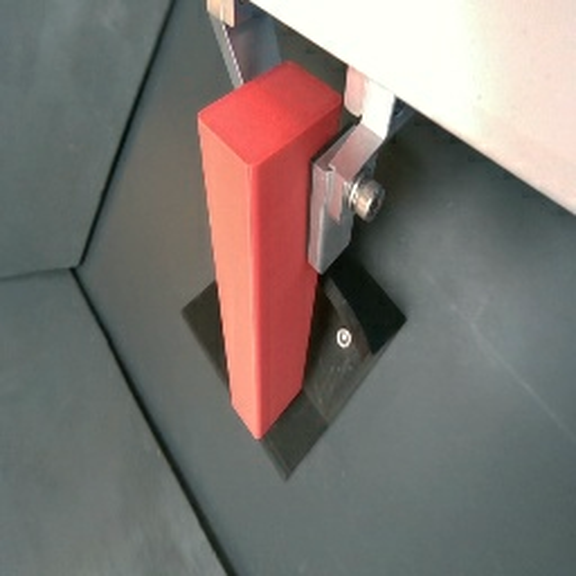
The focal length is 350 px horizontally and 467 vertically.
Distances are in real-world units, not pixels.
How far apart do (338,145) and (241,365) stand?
0.097 metres

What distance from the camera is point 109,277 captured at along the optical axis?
367 millimetres

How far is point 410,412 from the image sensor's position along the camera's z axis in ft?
0.724

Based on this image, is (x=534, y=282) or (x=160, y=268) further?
(x=160, y=268)

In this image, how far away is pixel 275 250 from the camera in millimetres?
129

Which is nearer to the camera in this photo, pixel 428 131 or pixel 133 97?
pixel 428 131

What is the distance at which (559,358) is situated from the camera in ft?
0.592

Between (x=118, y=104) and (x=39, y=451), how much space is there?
0.254 m

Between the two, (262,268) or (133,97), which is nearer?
(262,268)

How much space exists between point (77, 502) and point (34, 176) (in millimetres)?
237

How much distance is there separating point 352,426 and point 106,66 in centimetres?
30.4

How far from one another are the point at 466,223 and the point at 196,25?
236 mm

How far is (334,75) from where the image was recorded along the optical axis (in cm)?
23.1

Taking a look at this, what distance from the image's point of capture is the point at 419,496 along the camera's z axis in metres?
0.221

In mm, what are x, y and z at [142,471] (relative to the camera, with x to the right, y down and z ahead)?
(-129, 128, 325)

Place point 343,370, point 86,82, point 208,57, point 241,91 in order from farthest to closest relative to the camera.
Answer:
point 86,82, point 208,57, point 343,370, point 241,91

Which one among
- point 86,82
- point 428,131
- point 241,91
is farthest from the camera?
point 86,82

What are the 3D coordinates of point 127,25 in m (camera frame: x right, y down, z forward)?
(-0.131, -0.166, 0.294)

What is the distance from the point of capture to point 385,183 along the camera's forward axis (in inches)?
8.63

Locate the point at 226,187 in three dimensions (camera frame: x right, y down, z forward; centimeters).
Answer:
(-1.9, -2.5, 11.7)

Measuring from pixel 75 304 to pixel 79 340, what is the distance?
0.034 metres

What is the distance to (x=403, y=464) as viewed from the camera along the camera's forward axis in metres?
0.225

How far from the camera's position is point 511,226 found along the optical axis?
0.187 metres
